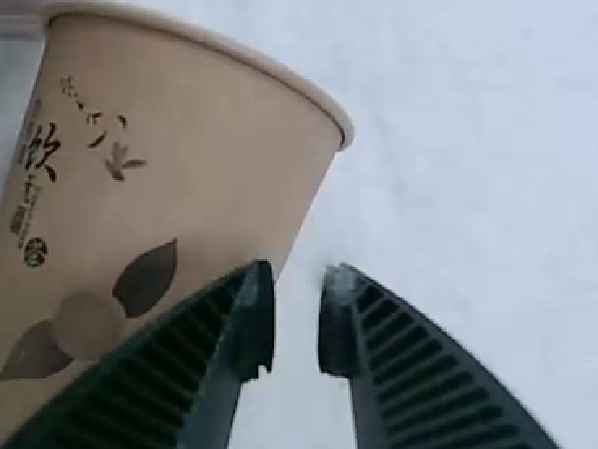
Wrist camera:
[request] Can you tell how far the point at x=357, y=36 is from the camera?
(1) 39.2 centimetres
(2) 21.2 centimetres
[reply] (2)
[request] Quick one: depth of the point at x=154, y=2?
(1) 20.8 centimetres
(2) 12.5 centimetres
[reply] (1)
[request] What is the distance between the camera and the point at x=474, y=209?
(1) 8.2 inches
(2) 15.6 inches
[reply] (1)
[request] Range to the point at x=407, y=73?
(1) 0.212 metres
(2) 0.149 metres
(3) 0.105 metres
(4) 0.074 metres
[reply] (1)
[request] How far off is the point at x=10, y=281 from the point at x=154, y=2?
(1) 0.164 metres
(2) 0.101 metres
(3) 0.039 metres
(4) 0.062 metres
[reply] (2)
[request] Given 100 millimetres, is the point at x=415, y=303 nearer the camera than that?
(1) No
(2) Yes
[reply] (1)
